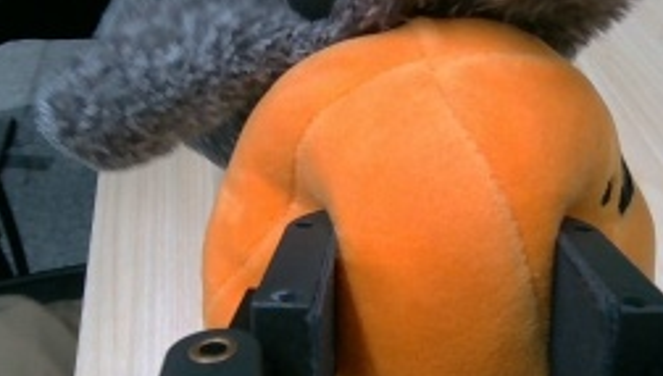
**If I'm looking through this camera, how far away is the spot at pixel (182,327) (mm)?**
around 224 mm

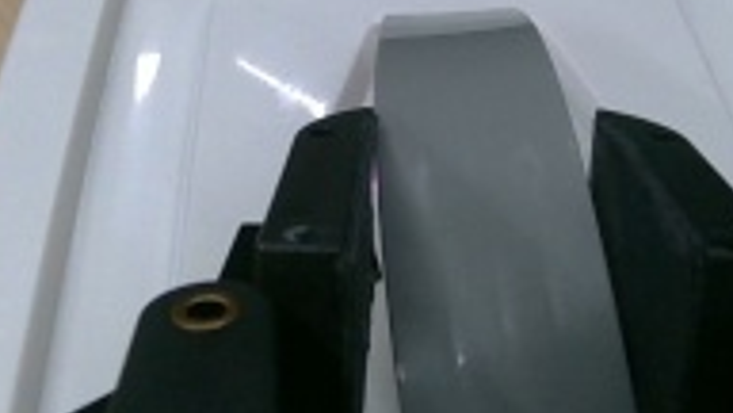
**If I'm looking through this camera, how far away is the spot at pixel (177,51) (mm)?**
around 164 mm

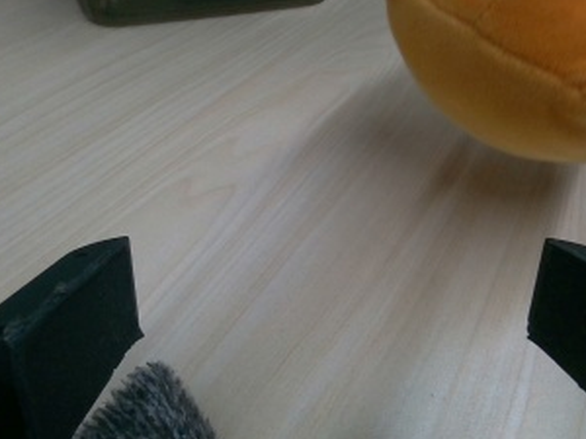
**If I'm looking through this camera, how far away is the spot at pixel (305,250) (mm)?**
around 194 mm

